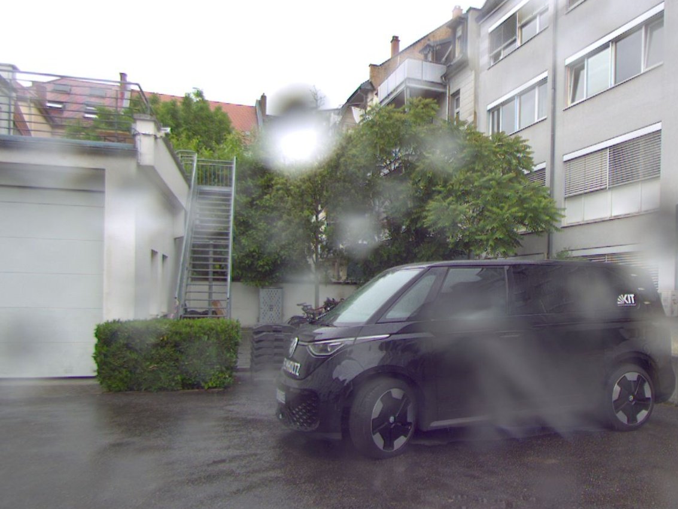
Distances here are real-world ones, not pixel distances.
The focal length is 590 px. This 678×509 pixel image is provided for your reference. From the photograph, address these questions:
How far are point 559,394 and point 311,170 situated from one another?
12896 millimetres

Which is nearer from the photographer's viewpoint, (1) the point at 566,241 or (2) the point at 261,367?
(2) the point at 261,367

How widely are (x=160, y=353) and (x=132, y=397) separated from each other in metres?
0.72

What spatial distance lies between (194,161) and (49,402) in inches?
498

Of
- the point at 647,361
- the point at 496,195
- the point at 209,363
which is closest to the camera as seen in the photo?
the point at 647,361

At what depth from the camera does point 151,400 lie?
29.5 ft

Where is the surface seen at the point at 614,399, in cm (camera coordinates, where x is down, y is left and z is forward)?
(154, -305, 614)

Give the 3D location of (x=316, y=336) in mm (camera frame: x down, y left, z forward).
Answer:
(743, 199, 5595)

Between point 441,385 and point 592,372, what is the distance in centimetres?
181

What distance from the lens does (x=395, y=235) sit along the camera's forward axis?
70.0ft

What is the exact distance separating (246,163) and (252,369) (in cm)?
1475

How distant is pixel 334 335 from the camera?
568 centimetres

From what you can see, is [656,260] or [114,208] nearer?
[114,208]

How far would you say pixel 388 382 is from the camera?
5557 mm

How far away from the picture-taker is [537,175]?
20.7 metres

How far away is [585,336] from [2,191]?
34.0 feet

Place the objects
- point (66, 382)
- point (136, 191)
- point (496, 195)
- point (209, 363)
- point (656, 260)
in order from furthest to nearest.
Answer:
1. point (496, 195)
2. point (656, 260)
3. point (136, 191)
4. point (66, 382)
5. point (209, 363)

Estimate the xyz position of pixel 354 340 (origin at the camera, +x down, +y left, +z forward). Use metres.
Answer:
(0.78, -0.15, 5.52)

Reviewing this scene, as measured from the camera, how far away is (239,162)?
72.9 feet

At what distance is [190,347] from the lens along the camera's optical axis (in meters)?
9.25

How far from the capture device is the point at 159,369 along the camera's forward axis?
9.14 meters

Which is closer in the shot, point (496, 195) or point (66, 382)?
point (66, 382)

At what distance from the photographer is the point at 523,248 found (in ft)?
68.6
